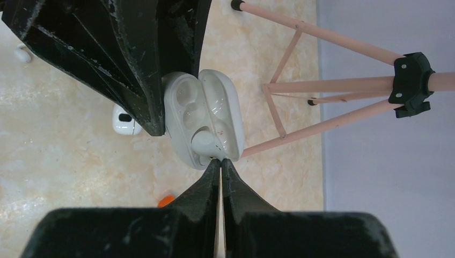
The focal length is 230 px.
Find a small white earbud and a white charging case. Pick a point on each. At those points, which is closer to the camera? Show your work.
Small white earbud: at (22, 56), depth ≈ 29.3 cm
White charging case: at (201, 100), depth ≈ 13.5 cm
Compare the depths: 13.5 < 29.3
Answer: white charging case
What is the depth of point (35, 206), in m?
0.321
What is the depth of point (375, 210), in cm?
58.0
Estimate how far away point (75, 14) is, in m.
0.095
